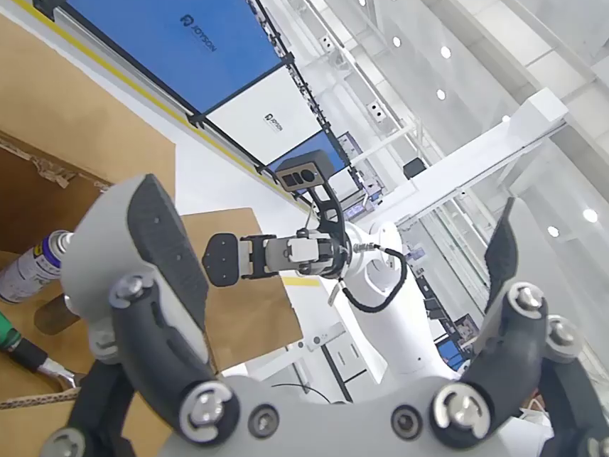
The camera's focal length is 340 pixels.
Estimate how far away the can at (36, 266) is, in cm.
36.8
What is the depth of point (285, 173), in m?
0.410
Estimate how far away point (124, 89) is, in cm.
240.7
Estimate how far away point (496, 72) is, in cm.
608.0
